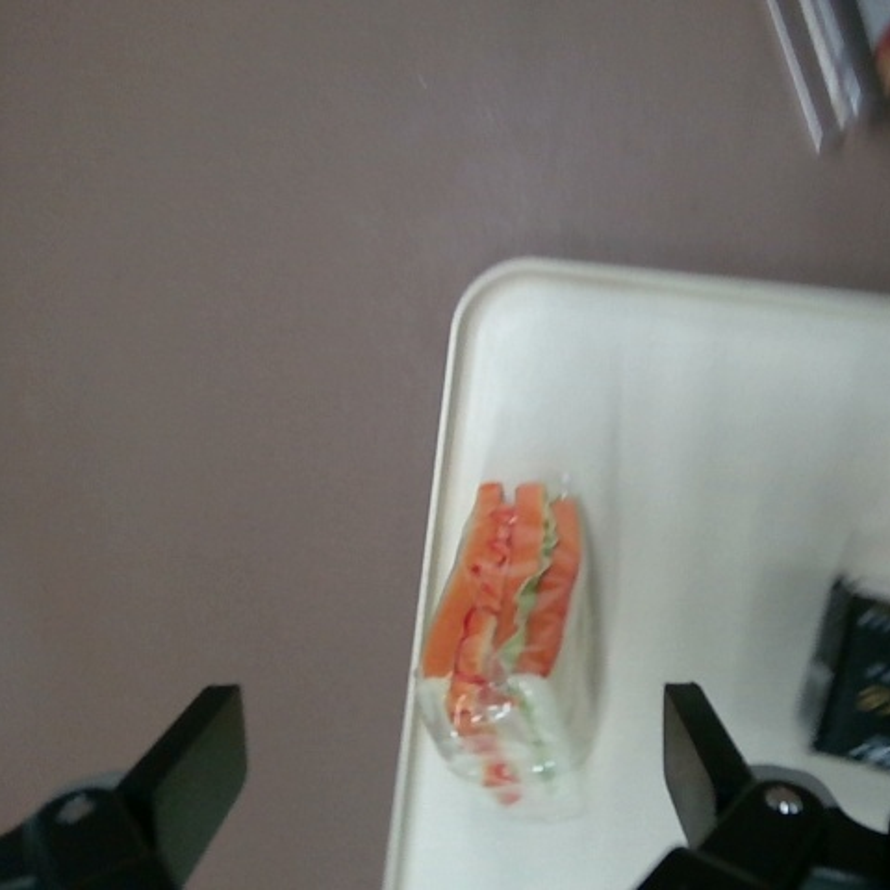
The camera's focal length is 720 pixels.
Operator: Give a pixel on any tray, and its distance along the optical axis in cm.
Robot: 699,408, 30.4 centimetres
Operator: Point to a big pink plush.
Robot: no big pink plush in view
